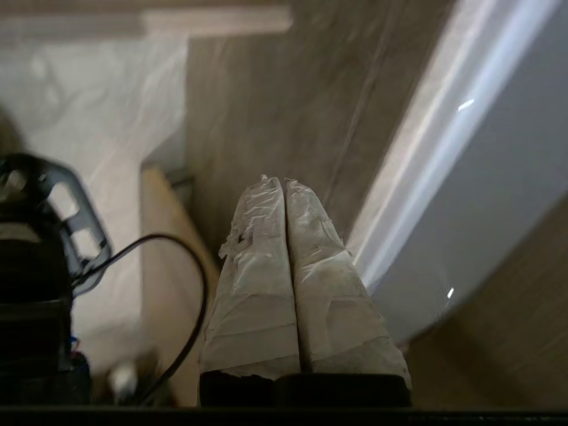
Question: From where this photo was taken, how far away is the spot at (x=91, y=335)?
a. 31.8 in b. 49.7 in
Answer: b.

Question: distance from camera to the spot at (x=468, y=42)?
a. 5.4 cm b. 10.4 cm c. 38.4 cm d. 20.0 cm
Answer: c.

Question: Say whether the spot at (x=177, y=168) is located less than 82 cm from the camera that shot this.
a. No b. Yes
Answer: a.

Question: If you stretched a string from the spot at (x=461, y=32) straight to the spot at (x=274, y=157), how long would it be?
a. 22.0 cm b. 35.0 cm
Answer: b.

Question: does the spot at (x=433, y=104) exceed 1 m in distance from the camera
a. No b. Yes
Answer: a.

